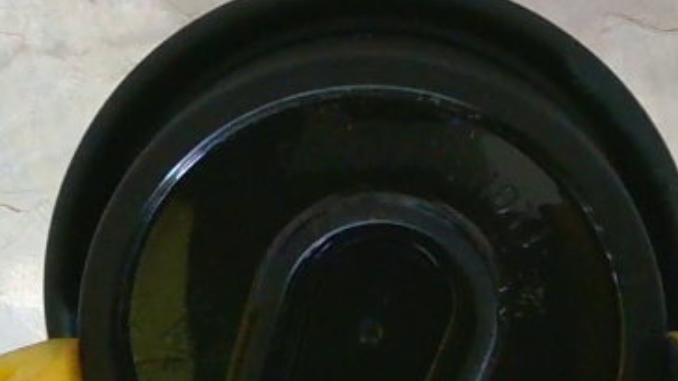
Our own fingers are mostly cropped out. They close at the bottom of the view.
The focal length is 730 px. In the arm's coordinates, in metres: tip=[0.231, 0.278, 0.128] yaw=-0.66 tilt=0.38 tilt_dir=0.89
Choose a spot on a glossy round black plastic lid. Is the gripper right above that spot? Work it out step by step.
Glossy round black plastic lid: at (372, 270)
Spot straight below the gripper: (374, 378)
Offset right in the picture ≈ 0.000 m
Offset up in the picture ≈ 0.015 m
Picture right, in the arm's axes = (cos(yaw), sin(yaw)) = (cos(-0.66), sin(-0.66)) = (0.790, -0.613)
Picture up, in the arm's axes = (-sin(yaw), cos(yaw)) = (0.613, 0.790)
Move = offset right × picture right + offset up × picture up = 0.000 × (0.790, -0.613) + 0.015 × (0.613, 0.790) = (0.009, 0.012) m
New position = tip + move = (0.231, 0.278) + (0.009, 0.012) = (0.240, 0.290) m
Length of the move = √(0.009² + 0.012²) = 0.015 m
Lined up (within 0.02 m)? 0.015 < 0.02, so yes
